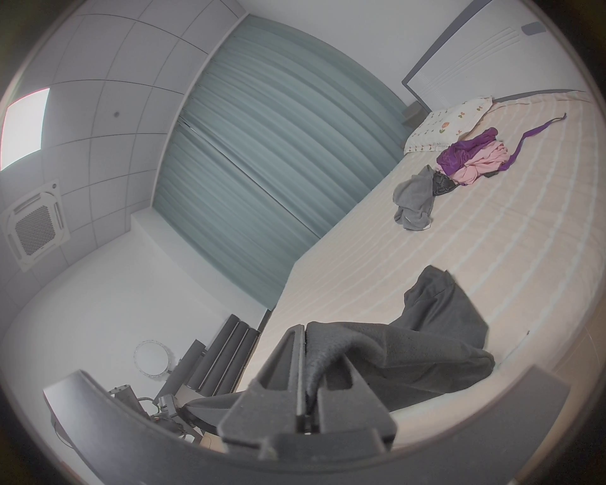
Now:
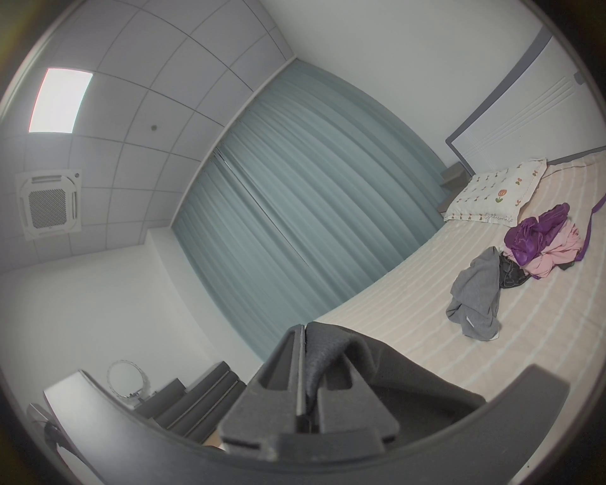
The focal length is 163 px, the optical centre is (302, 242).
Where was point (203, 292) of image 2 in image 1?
[198, 257]
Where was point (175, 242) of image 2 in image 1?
[160, 219]
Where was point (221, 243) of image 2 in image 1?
[205, 207]
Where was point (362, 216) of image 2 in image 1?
[330, 157]
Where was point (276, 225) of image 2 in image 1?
[253, 178]
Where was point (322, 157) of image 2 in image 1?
[286, 107]
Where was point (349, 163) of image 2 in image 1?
[312, 109]
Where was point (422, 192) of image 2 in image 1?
[384, 130]
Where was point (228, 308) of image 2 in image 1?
[225, 265]
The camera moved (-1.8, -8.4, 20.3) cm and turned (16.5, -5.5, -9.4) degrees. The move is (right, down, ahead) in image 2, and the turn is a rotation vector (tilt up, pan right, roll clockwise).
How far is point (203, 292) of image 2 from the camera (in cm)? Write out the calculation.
Match in image 1: (198, 257)
Lens distortion: too large to triangulate
Depth ~ 226.3 cm
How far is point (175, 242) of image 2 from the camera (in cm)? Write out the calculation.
Match in image 1: (160, 219)
Lens distortion: too large to triangulate
Depth ~ 238.8 cm
